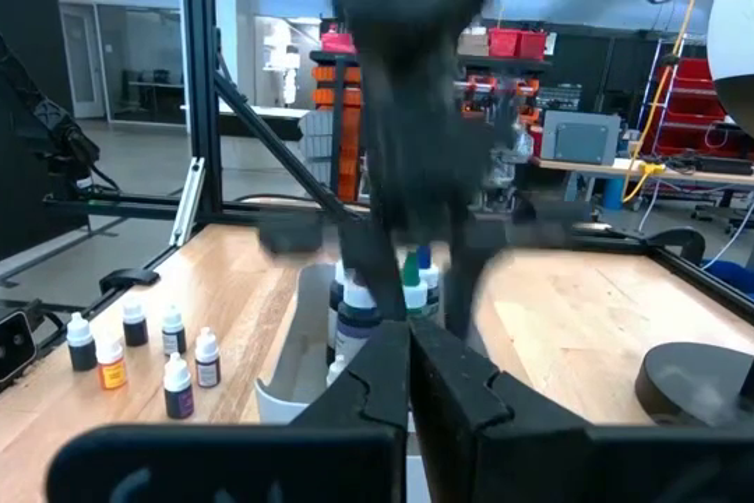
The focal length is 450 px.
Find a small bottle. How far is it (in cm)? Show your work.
Position in the image: (207, 341)
Edge pixels: (208, 327), (208, 386)
Span in pixels = 386 - 327 = 59 px
True span ≈ 4.8 cm
Depth = focal length · true span / span in pixels = 450 · 4.8 / 59 = 36.6 cm
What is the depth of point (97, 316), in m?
0.45
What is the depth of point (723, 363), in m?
0.39
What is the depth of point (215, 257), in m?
0.61
